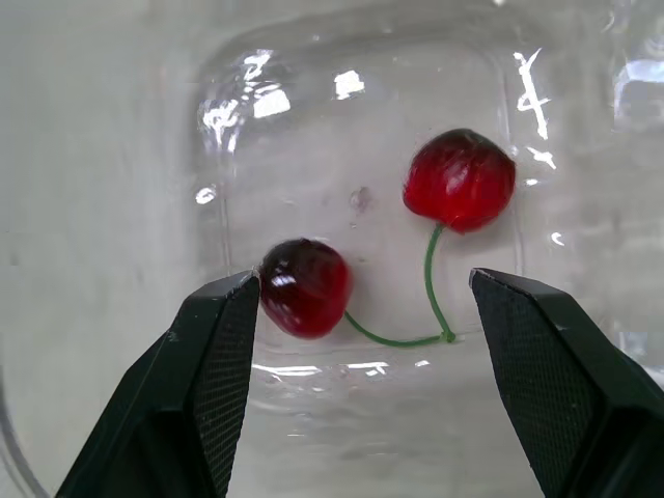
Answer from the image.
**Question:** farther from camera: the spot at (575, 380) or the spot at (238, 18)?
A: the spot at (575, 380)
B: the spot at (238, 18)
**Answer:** B

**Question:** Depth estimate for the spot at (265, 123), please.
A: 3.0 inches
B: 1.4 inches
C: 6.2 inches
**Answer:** C

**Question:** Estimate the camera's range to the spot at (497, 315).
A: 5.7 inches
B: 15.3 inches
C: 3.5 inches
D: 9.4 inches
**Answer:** C

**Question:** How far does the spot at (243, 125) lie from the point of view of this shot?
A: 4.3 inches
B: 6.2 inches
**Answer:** B

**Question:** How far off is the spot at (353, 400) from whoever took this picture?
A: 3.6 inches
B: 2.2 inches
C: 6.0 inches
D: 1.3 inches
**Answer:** C

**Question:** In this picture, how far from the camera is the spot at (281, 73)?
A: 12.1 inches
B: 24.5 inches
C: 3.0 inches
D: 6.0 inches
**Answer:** D

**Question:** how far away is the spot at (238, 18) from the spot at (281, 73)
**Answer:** 1.1 inches

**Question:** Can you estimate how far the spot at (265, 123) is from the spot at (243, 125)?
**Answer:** 0.3 inches

